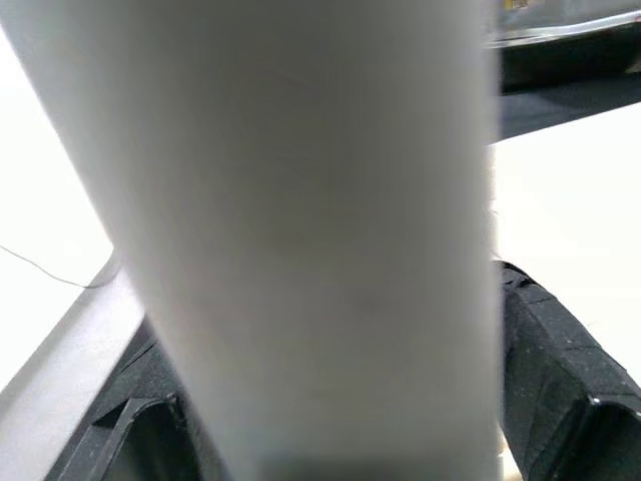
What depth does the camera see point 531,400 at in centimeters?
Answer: 6.7
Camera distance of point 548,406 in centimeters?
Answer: 6.4
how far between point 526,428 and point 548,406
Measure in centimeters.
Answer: 0.8
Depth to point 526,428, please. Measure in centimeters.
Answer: 6.8
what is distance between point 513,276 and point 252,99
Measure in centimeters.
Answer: 6.2
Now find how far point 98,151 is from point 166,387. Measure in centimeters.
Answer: 3.6
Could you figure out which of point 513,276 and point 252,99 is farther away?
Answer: point 513,276
